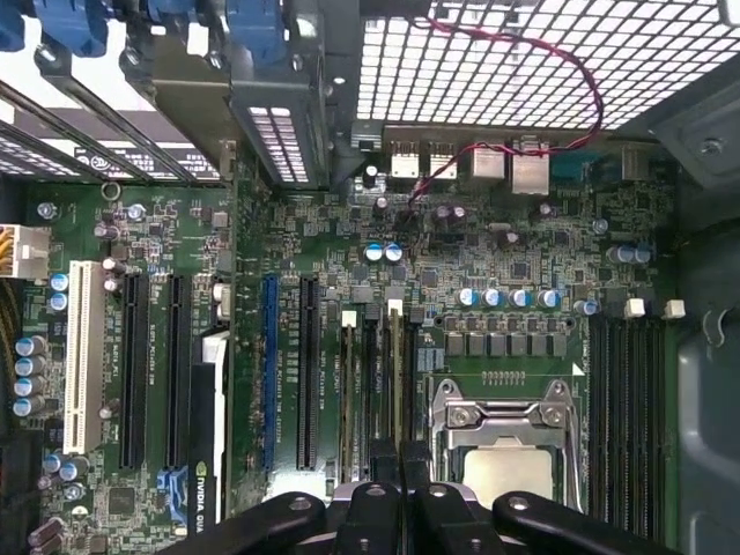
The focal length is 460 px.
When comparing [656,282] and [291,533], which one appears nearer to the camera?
[291,533]

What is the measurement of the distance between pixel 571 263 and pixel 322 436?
5.94 inches

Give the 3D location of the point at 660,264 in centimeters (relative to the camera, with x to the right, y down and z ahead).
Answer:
(15.1, -1.0, 23.4)

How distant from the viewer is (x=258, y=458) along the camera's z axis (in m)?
0.191

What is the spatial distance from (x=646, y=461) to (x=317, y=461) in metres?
0.164

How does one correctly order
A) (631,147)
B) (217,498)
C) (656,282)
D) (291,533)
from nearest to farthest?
(291,533)
(217,498)
(631,147)
(656,282)

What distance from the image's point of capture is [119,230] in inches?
8.59

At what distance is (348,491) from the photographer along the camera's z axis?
0.115 metres

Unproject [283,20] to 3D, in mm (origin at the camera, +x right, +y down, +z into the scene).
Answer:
(-20, -61, 105)

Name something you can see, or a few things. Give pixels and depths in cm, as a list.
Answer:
- silver processor socket [503, 445]: 21.9 cm
- green motherboard [486, 272]: 22.8 cm

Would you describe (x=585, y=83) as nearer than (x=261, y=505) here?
No

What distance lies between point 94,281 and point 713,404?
295 millimetres

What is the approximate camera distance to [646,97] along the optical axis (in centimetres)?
16.4

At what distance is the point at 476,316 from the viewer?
22.6 centimetres

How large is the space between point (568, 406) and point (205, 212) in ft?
0.660

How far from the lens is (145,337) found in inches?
8.42

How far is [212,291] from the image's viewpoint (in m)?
0.219

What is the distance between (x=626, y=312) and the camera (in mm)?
216
